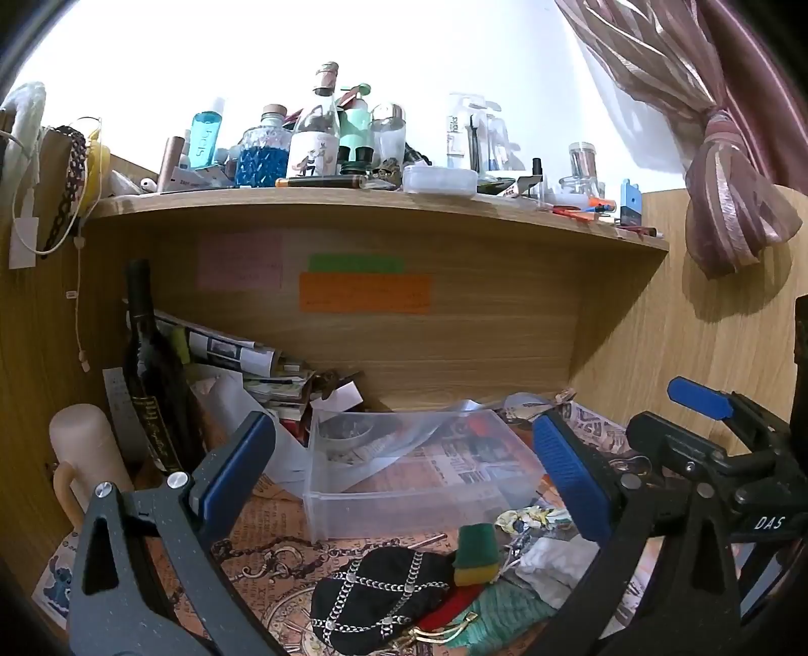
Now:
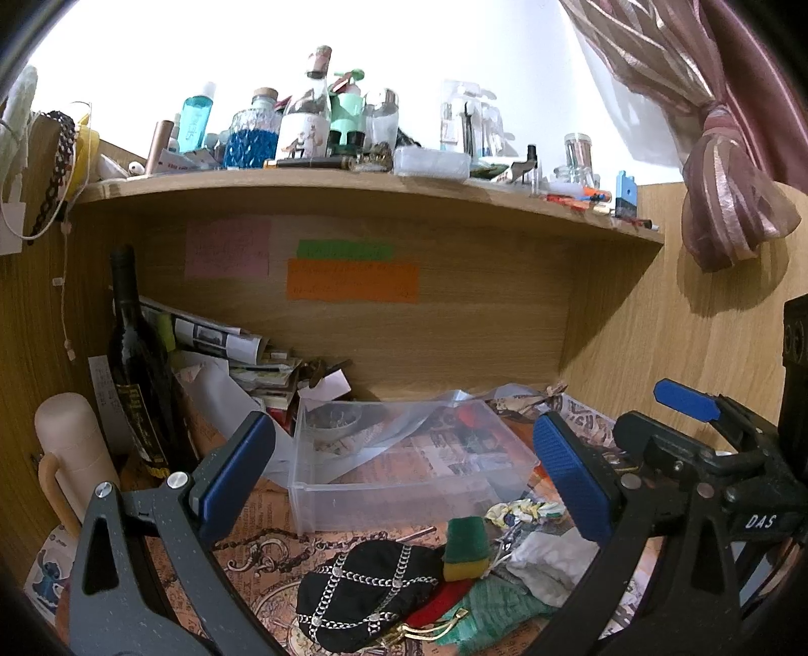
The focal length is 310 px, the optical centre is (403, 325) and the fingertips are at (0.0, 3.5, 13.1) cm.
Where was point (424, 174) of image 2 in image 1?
[433, 192]
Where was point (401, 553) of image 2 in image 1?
[413, 560]
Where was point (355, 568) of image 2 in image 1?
[369, 574]
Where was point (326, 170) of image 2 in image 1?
[337, 188]
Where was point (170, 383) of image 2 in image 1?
[186, 394]
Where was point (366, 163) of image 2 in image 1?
[376, 180]
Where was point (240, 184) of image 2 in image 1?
[253, 202]
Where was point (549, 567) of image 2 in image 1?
[557, 572]
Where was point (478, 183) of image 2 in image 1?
[486, 199]
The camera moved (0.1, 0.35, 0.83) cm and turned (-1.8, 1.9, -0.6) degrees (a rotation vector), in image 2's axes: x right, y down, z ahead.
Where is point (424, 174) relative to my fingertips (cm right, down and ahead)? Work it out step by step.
Match in image 1: (433, 192)
Lens distortion: small
Corrected for the turn = (433, 192) rotated by (1.8, -1.9, 0.6) degrees = (424, 181)
Shift in y = 181 - 174 = 7 px, too small to triangulate
Estimated depth ~ 23.4 cm
Right of the camera ~ 1.7 cm
Down from the camera ~ -12.4 cm
Offset = (right, down, depth) - fingertips = (1.7, -12.4, 23.4) - (0.0, 3.5, 13.1) = (1.7, -15.9, 10.3) cm
Between the fingers? no
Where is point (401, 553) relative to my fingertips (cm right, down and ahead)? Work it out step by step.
Match in image 1: (413, 560)
Lens distortion: too large to triangulate
Estimated depth ~ 20.8 cm
Right of the camera ~ -0.2 cm
Down from the camera ~ 19.2 cm
Offset = (right, down, depth) - fingertips = (-0.2, 19.2, 20.8) - (0.0, 3.5, 13.1) = (-0.2, 15.7, 7.7) cm
Between the fingers? no
